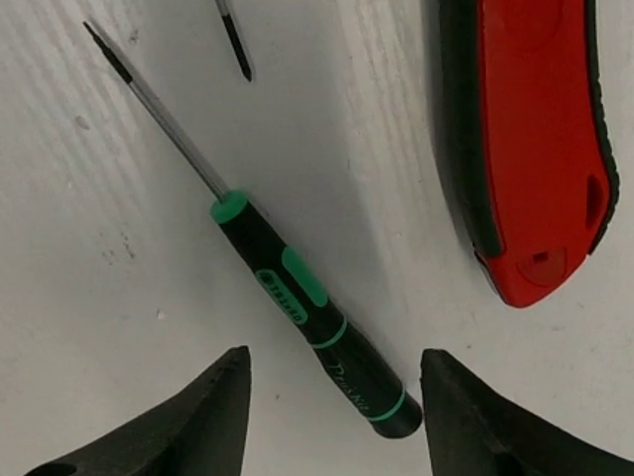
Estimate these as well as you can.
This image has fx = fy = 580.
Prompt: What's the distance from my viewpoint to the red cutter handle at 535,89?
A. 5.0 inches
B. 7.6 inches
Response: A

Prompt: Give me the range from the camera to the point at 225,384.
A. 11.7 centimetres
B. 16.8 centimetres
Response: A

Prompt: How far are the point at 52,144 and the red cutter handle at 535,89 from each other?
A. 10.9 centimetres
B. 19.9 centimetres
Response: A

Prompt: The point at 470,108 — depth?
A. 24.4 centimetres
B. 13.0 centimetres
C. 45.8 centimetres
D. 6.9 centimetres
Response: B

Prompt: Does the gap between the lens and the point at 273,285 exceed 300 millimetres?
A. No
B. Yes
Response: A

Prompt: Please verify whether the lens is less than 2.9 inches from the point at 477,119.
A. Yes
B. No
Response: B

